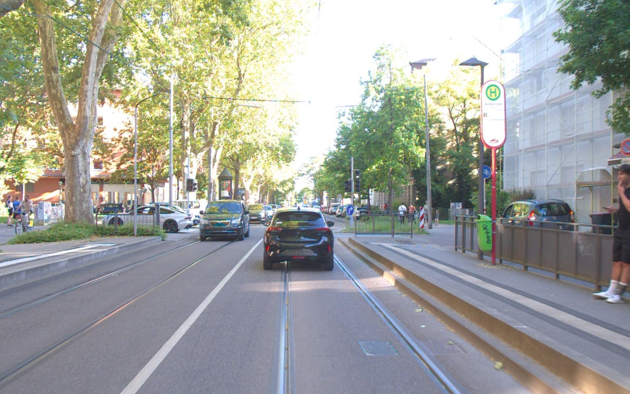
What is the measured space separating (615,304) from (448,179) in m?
55.9

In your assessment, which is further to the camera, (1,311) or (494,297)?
(1,311)

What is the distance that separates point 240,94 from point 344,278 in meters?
38.3

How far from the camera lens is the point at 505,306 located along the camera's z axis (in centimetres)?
725

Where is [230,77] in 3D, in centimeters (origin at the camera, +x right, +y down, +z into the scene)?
(-735, -983, 5245)

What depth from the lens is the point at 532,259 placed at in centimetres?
1194

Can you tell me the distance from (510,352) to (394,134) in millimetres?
43561

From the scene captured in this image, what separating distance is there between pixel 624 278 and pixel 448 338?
2959 millimetres

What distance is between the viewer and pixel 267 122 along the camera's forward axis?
4488 centimetres

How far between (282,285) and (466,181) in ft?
173

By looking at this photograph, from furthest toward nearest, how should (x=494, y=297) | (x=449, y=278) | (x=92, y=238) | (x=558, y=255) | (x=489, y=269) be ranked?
1. (x=92, y=238)
2. (x=489, y=269)
3. (x=558, y=255)
4. (x=449, y=278)
5. (x=494, y=297)

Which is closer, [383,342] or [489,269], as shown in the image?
[383,342]

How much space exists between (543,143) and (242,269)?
71.1 ft

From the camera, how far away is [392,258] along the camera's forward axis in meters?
13.9

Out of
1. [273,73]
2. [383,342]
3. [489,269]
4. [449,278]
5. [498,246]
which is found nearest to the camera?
[383,342]

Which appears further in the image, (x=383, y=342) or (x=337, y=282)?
(x=337, y=282)

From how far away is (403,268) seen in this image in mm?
12153

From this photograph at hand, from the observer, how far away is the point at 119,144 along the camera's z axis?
76.7 meters

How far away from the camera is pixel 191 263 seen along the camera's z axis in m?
16.0

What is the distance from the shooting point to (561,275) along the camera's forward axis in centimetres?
1070

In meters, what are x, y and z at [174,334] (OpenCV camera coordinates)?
(-1.65, 1.53, 7.08)

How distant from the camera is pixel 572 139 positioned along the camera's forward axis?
91.7ft

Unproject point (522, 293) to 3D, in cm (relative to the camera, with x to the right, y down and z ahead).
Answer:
(284, 126, 837)
